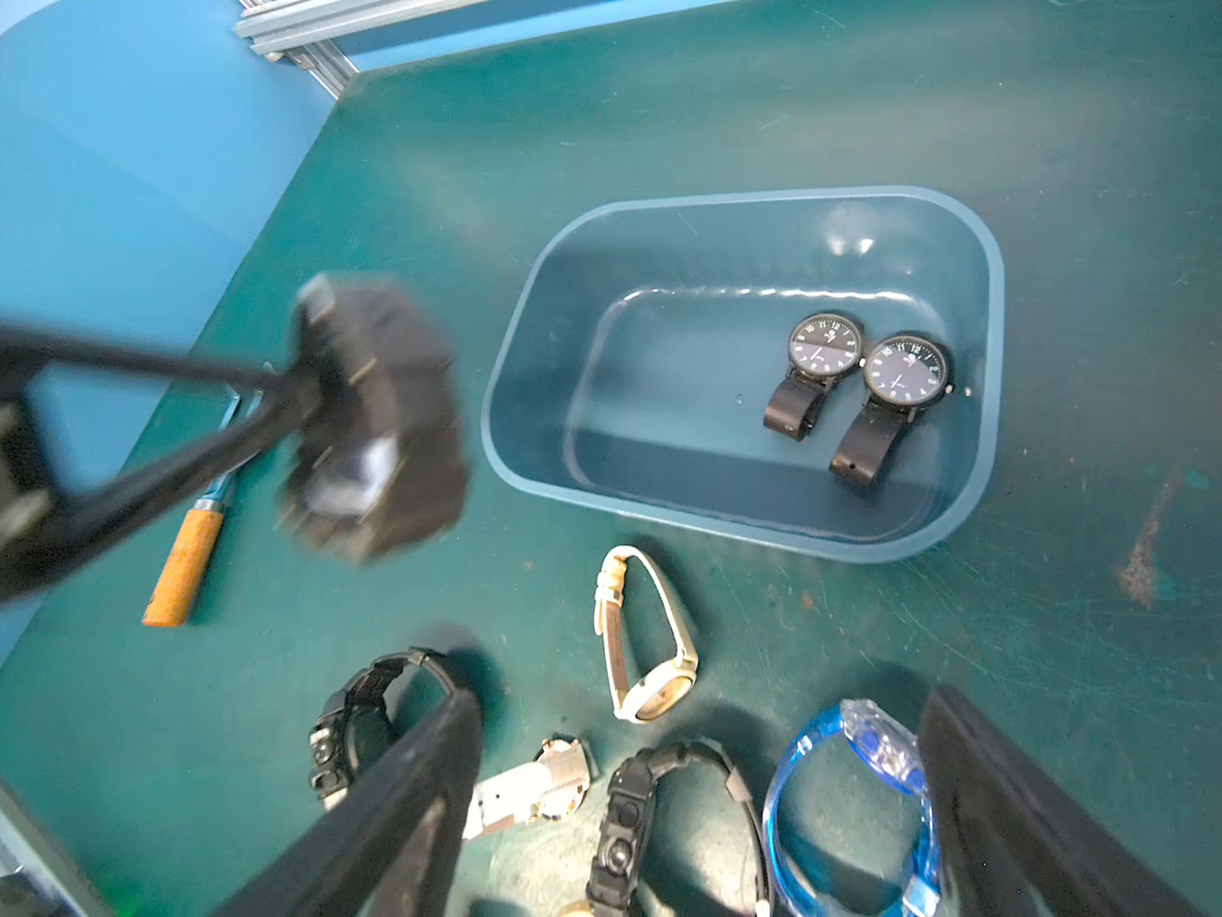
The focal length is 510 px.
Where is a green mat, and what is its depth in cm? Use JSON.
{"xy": [1143, 239], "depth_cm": 26.5}
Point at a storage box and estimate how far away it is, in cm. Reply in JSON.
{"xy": [995, 317], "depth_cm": 20.9}
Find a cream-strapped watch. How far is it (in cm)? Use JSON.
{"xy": [646, 636], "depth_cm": 27.6}
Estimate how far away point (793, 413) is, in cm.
26.7
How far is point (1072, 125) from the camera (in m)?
0.301
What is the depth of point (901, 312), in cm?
28.6
